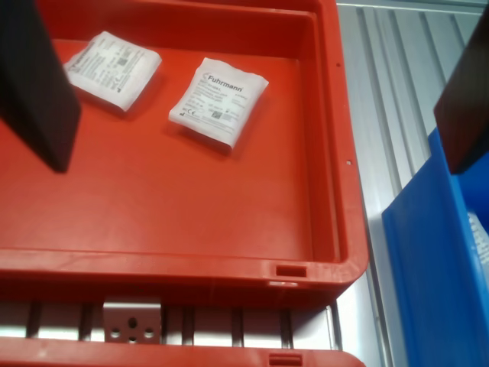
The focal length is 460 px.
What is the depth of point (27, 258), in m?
0.309
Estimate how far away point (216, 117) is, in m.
0.439
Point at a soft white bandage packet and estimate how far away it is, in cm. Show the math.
Location: (215, 107)
Opposite edges: (190, 84), (248, 116)
Size in pixels = √((248 - 190)² + (116 - 84)²) = 66 px
Real size ≈ 6.6 cm
Depth = focal length · real size / size in pixels = 460 · 6.6 / 66 = 46.0 cm
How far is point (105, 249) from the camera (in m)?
0.395
